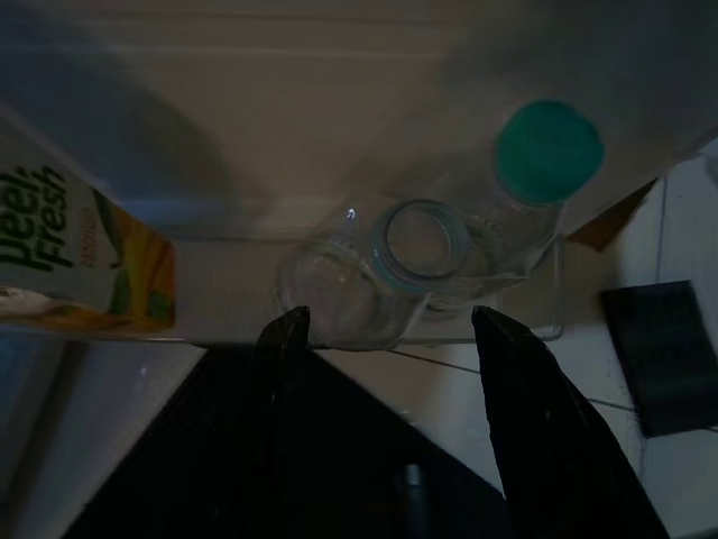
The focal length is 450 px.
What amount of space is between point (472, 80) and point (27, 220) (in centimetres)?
21.4

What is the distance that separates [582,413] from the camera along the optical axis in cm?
7.3

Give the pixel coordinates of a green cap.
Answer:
(549, 152)

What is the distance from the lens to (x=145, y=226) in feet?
0.994

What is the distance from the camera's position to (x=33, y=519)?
22.52 inches

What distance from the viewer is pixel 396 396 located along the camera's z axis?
630 millimetres

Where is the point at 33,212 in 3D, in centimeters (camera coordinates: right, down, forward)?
(-14.0, -2.5, 19.2)

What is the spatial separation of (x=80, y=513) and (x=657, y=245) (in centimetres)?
91.0

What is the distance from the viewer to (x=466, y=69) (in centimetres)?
22.0

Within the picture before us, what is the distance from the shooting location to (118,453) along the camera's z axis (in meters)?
0.594

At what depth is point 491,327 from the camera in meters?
0.096

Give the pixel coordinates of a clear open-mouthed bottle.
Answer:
(421, 240)

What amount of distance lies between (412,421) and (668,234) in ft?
1.641

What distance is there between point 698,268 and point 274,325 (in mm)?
808

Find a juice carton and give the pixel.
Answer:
[79, 264]

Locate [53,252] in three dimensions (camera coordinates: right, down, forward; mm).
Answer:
(-139, -8, 203)

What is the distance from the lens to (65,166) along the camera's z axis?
0.730 ft
